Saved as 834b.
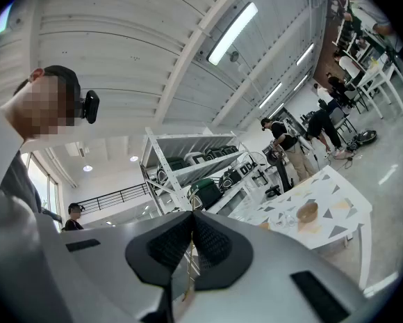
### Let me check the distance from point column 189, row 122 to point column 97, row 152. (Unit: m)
3.96 m

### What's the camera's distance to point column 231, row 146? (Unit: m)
Its depth is about 2.09 m.

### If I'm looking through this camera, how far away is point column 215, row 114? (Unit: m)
I'd estimate 3.13 m.

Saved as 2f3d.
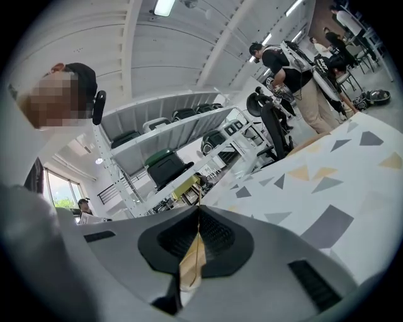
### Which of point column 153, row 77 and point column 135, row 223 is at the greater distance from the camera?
Point column 153, row 77 is the farther one.

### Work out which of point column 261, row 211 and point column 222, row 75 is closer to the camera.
It looks like point column 261, row 211 is nearer.

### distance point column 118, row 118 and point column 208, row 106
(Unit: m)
That's roughly 1.17 m.

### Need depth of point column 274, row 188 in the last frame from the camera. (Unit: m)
About 0.27 m.

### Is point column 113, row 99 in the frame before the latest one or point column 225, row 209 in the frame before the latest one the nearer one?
Point column 113, row 99 in the frame before the latest one.

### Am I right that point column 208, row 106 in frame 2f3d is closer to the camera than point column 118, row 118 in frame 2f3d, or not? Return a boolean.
false

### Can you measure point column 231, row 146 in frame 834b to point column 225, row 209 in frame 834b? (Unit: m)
I'd say 3.23 m.

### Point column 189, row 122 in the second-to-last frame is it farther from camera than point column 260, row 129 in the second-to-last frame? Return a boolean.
false

